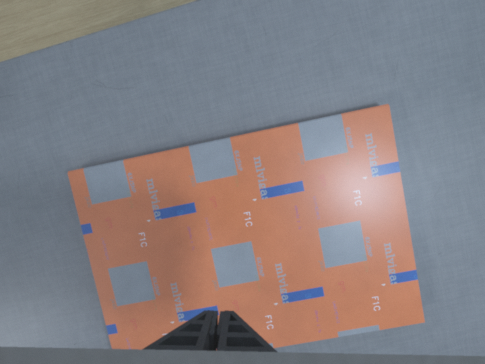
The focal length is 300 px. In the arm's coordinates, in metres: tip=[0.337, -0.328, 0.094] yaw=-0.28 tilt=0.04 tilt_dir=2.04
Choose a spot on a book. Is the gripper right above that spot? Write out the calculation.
Book: at (255, 233)
Spot straight below the gripper: (235, 246)
Error right in the image ~ 0.015 m
Error up in the image ~ 0.010 m
Image right, in the arm's axes = (cos(yaw), sin(yaw)) = (cos(-0.28), sin(-0.28)) = (0.961, -0.276)
Image up, in the arm's axes = (-sin(yaw), cos(yaw)) = (0.276, 0.961)
Move = error right * image right + error up * image up = 0.015 * (0.961, -0.276) + 0.010 * (0.276, 0.961) = (0.017, 0.005) m
Goal = tip + move = (0.337, -0.328) + (0.017, 0.005) = (0.354, -0.323) m
Distance to move = sqrt(0.017**2 + 0.005**2) = 0.018 m
Lined up (within 0.02 m)? 0.018 < 0.02, so yes
